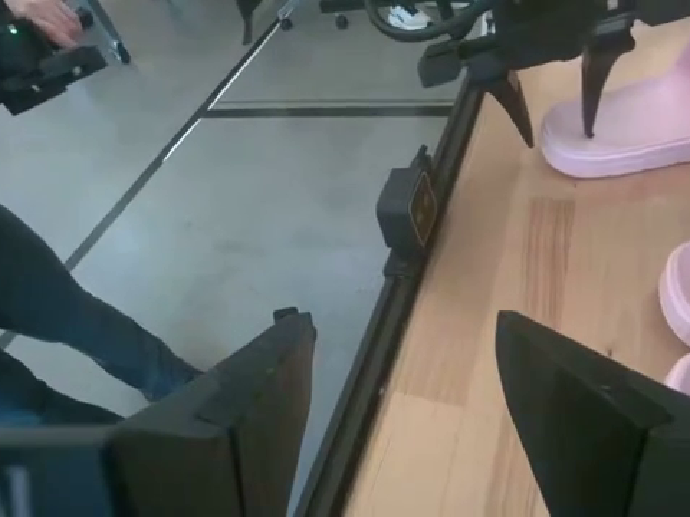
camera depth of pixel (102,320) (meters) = 1.10
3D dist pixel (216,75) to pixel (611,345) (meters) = 2.73
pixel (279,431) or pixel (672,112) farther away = pixel (672,112)
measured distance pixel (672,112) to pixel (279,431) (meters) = 0.40
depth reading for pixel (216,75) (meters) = 2.62
